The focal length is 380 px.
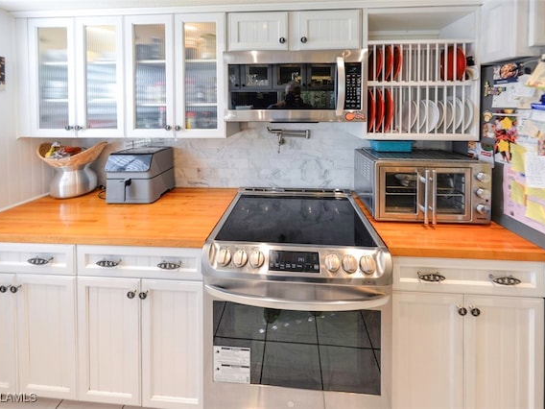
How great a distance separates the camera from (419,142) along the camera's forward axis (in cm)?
229

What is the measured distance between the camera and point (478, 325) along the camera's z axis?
4.86ft

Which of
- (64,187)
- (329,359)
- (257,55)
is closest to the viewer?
(329,359)

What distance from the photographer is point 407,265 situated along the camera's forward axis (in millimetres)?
1506

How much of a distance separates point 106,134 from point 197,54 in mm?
692

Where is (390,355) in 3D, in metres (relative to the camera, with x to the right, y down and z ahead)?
(0.47, 0.60, 1.50)

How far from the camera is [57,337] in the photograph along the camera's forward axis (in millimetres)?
1705

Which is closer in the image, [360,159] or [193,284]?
[193,284]

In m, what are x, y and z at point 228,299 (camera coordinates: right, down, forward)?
(-0.17, 0.37, 1.49)

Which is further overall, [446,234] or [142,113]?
[142,113]

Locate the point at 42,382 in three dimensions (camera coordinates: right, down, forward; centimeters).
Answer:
(-105, 81, 174)

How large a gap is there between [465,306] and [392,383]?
43 cm

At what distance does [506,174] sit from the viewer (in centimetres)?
166

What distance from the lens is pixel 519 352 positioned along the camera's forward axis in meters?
1.46

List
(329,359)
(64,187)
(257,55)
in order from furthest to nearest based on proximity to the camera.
(64,187) > (257,55) > (329,359)

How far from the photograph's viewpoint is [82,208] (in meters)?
2.08

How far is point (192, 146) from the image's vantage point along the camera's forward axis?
2.45 metres

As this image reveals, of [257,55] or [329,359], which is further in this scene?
[257,55]

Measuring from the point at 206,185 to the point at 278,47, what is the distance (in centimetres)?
98

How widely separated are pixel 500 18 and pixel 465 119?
0.46 meters

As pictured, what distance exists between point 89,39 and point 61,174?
31.4 inches

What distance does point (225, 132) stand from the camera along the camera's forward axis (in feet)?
6.82

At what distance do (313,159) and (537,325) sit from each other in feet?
4.66
